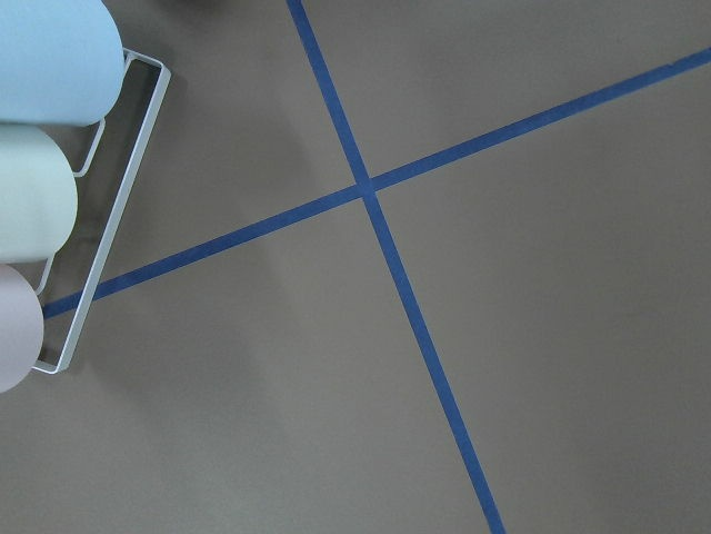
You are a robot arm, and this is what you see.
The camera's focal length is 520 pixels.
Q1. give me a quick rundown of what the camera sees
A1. A plain grey-brown surface has two blue lines crossing on it. At the left edge, a white rack holds three smooth rounded objects in pale blue, pale green and pale pink, all partly cut off by the frame.

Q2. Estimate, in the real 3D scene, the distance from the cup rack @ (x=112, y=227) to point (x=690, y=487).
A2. 44.8 cm

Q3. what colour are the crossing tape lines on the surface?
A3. The crossing lines are blue.

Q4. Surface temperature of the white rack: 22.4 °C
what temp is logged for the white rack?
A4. 22.4 °C

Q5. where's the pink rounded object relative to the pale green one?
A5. Next to it, just below in the image

